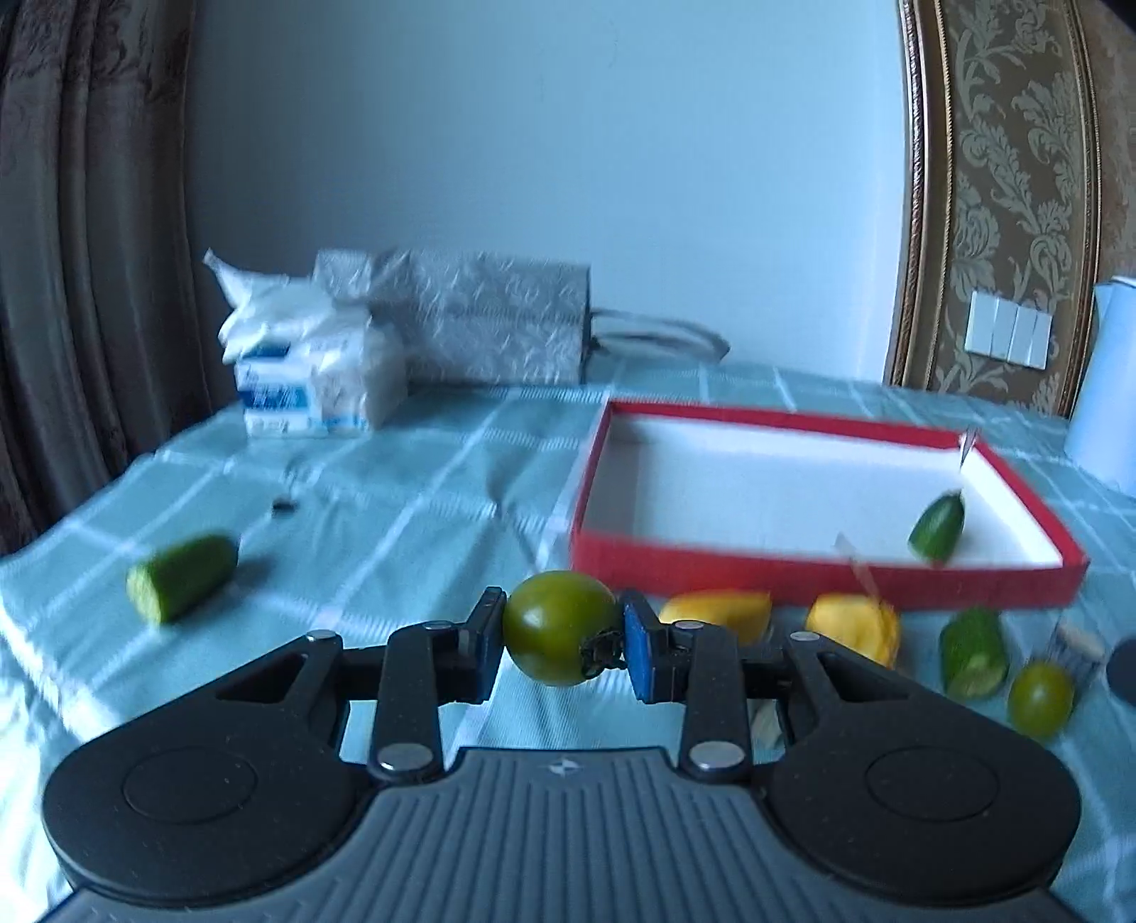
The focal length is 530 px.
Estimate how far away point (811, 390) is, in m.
0.536
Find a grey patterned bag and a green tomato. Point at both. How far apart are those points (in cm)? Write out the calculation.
Grey patterned bag: at (475, 319), depth ≈ 49.7 cm
Green tomato: at (561, 616), depth ≈ 13.0 cm
Offset in the image plane ≈ 20.4 cm
Depth offset = 49.7 - 13.0 = 36.7 cm
Straight-line distance = sqrt(offset in the image plane^2 + depth offset^2) = sqrt(20.4^2 + 36.7^2) = 42.0 cm
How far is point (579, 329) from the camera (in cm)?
49.8
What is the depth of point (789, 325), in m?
0.722
